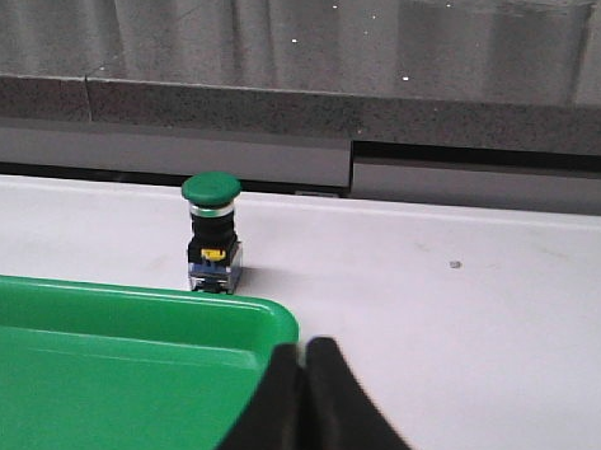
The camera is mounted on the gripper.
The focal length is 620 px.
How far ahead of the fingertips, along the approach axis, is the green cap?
Roughly 28.0 cm
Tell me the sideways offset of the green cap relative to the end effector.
6.1 cm to the left
